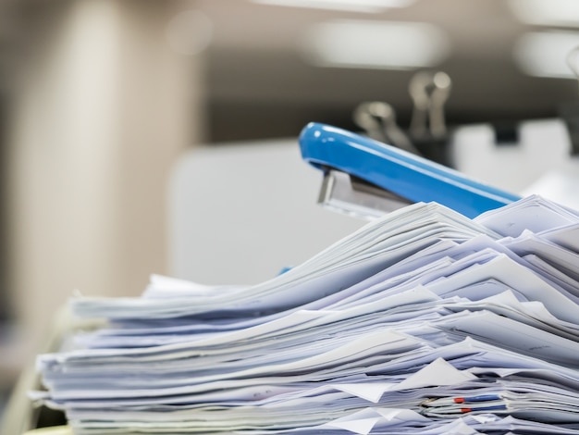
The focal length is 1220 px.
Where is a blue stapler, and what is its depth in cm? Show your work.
Location: (388, 177)
Edges: (301, 155), (516, 199)
Apparent span = sqrt((516 - 301)^2 + (199 - 155)^2) = 219 px
Physical span ≈ 10.5 cm
Depth = focal length * physical span / apparent span = 1220 * 10.5 / 219 = 58.5 cm
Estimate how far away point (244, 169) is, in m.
0.723
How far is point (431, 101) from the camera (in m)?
0.697
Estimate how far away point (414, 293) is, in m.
0.569
